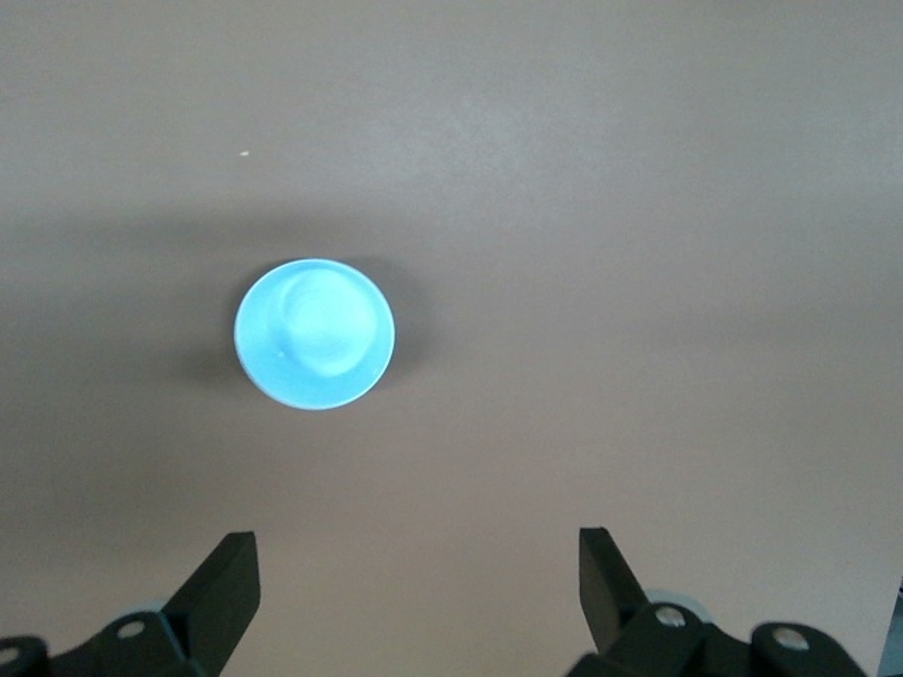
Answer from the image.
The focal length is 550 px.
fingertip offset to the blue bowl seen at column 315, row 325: left 0.100 m / up 0.039 m / forward 0.289 m
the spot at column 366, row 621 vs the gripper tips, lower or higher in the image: lower
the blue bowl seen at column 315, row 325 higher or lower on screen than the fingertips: higher
